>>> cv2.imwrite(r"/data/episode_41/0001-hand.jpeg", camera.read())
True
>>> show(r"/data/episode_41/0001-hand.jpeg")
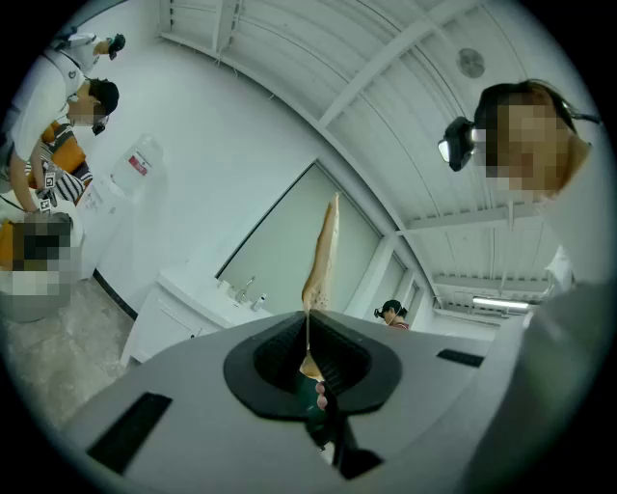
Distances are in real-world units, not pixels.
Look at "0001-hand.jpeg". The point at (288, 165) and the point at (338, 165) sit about 69 centimeters from each other.
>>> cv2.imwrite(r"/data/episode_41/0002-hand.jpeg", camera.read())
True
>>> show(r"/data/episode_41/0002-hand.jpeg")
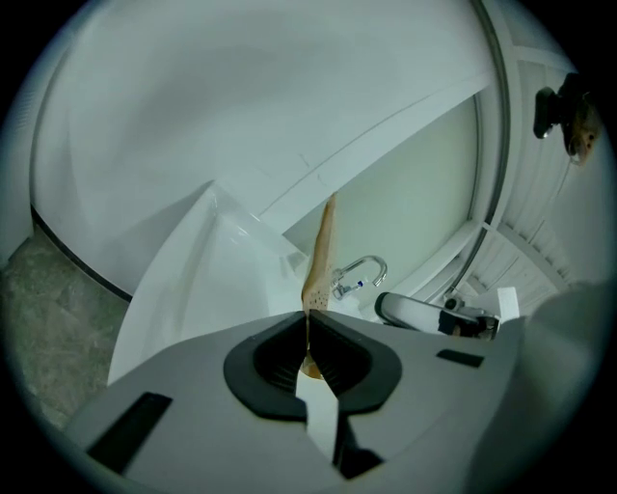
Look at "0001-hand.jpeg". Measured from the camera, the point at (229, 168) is 110 centimeters away.
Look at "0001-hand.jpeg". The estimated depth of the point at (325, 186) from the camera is 179 centimeters.
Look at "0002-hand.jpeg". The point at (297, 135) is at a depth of 29 centimeters.
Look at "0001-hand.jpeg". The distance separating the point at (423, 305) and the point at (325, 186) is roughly 351 centimeters.
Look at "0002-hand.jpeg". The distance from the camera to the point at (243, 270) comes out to 28 centimeters.
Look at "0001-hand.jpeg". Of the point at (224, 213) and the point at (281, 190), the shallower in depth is the point at (224, 213).
